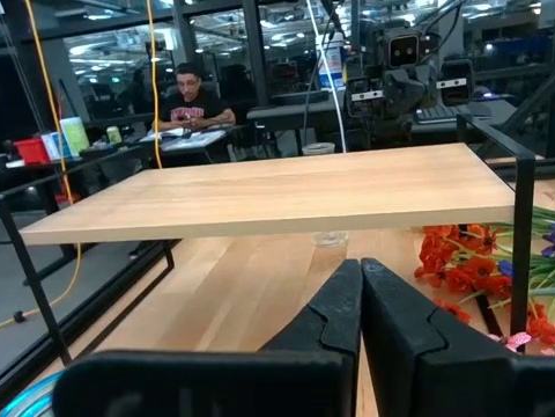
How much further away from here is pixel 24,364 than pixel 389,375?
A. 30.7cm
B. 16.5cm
A
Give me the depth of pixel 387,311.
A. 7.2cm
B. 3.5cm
A
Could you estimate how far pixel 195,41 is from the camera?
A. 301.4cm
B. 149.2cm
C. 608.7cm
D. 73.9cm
A
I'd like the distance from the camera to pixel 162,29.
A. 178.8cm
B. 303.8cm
B
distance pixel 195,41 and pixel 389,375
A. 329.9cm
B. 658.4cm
A
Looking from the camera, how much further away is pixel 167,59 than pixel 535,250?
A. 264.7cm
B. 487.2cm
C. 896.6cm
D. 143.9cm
A
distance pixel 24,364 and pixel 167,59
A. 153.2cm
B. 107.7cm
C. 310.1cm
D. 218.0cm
C
